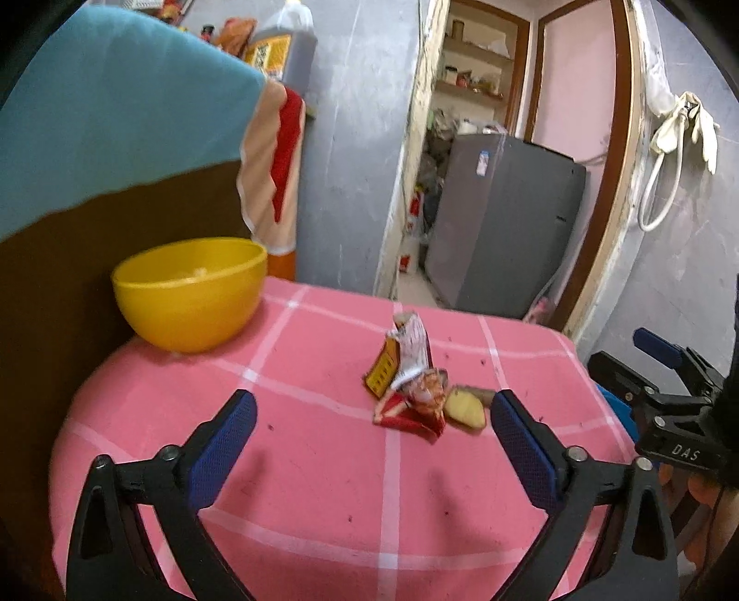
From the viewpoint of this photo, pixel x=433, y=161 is 135.6 cm away.
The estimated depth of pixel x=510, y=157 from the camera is 82.9 cm.
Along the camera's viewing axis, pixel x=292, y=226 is 46.7 cm out.
